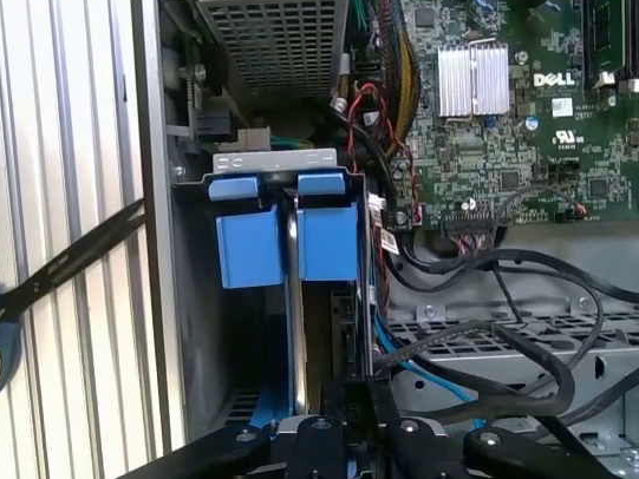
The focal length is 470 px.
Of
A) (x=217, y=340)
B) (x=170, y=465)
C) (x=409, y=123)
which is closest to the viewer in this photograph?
(x=170, y=465)

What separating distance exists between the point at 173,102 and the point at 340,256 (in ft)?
0.278

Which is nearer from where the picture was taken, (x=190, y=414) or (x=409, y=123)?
(x=190, y=414)

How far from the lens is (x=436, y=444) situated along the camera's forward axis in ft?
0.306

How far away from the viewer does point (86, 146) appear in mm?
321

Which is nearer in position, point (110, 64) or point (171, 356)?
point (171, 356)

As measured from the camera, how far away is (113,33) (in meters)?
0.321

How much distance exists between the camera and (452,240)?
11.84 inches

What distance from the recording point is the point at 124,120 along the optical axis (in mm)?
321

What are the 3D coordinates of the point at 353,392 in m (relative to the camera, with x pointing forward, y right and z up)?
(0.143, 0.011, -0.047)

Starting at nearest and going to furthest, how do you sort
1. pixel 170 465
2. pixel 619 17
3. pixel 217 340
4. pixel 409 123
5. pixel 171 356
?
1. pixel 170 465
2. pixel 171 356
3. pixel 217 340
4. pixel 409 123
5. pixel 619 17

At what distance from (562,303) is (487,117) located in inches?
5.41

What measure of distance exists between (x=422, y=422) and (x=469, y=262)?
20.7 centimetres

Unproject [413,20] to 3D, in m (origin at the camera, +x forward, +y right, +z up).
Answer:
(0.303, 0.060, 0.140)

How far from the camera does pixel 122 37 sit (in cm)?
32.1

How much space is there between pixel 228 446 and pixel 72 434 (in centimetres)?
29.0

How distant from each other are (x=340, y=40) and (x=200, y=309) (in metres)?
0.127

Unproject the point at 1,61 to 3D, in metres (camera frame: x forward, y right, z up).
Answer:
(0.319, -0.217, 0.122)

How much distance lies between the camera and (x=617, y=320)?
28.2 cm

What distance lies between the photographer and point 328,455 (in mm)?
87

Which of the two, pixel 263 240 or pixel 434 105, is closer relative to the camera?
pixel 263 240

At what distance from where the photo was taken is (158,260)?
15.8cm

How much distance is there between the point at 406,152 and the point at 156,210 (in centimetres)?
18.8
